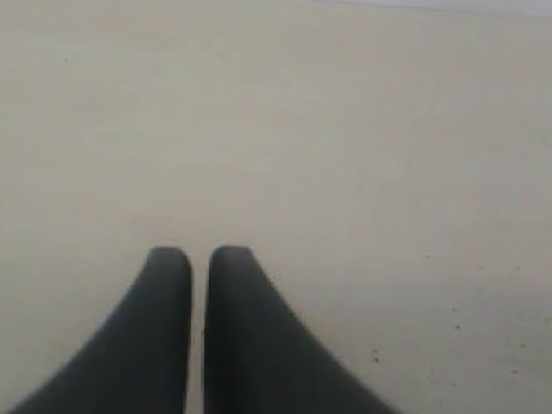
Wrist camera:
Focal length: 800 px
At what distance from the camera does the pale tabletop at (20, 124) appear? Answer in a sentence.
The range from the camera to the pale tabletop at (20, 124) is 489 mm.
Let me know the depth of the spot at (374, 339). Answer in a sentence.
The spot at (374, 339) is at a depth of 390 mm.
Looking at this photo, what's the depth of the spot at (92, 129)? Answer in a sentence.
In this image, the depth of the spot at (92, 129) is roughly 494 mm.
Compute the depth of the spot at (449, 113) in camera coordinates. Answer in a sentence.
From where the picture was taken, the spot at (449, 113) is about 563 mm away.
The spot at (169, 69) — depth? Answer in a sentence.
From where the picture was taken, the spot at (169, 69) is about 565 mm away.
